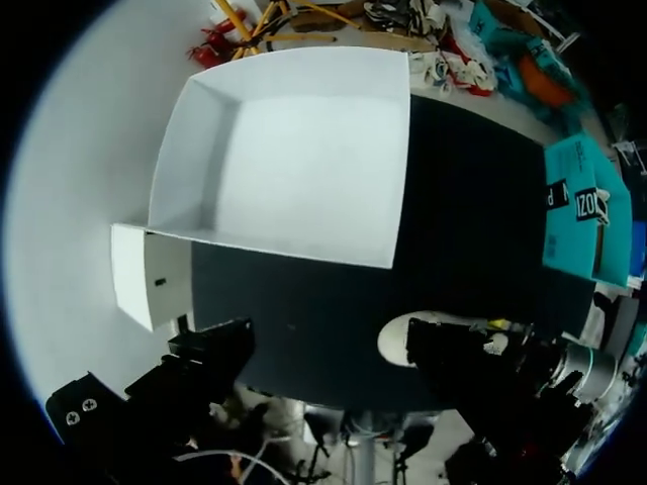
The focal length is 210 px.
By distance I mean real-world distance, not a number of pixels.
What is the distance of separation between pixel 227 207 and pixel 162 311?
2.504 ft

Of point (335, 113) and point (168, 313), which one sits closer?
point (335, 113)

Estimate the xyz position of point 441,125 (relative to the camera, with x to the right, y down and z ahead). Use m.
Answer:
(0.201, -0.233, 0.312)

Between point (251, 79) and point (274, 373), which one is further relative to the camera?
point (274, 373)

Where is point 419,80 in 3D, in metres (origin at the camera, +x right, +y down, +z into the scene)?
(0.521, -1.036, 0.911)

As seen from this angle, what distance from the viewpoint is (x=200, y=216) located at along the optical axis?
0.39 m

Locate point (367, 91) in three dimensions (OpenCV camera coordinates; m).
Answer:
(0.061, -0.285, 0.301)

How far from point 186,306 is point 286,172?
97.4 centimetres

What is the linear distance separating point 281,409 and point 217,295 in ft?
4.88

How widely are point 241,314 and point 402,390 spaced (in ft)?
1.26

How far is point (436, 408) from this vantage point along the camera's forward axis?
368mm

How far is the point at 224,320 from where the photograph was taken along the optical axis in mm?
409

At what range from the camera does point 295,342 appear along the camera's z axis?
390mm

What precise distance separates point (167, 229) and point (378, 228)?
38.3cm

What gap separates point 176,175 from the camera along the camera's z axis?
29.6 centimetres

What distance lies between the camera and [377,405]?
0.39 meters

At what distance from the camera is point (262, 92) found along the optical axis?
1.061 feet

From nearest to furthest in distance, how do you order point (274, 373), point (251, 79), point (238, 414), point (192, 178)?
point (251, 79) → point (192, 178) → point (274, 373) → point (238, 414)

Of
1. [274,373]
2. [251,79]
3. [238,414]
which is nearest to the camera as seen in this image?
[251,79]

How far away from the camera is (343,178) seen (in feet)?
1.14

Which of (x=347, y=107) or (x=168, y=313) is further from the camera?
(x=168, y=313)

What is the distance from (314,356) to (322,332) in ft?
0.19

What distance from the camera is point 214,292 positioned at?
40.4 cm
